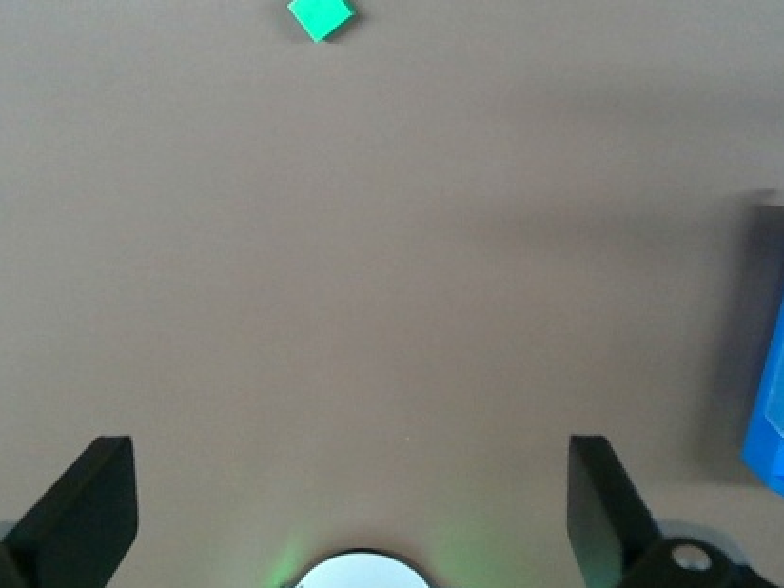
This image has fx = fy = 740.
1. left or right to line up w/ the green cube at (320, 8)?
left
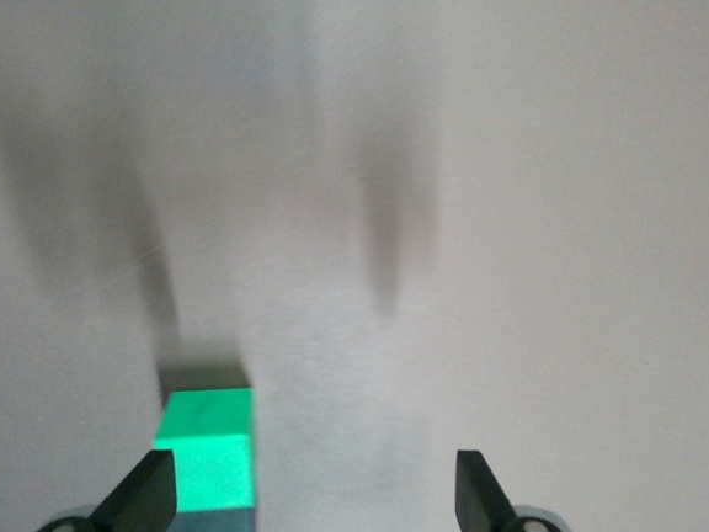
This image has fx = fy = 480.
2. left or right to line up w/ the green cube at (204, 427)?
left
